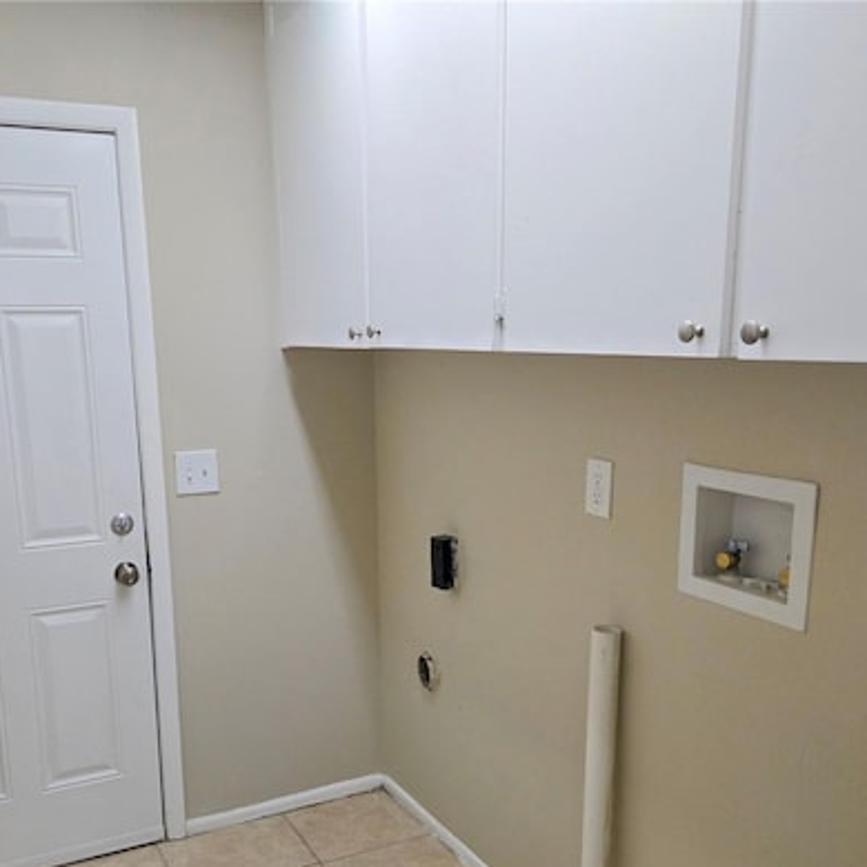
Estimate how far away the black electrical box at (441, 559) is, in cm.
251.6
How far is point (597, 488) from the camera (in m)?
1.94
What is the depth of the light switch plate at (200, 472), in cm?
264.5
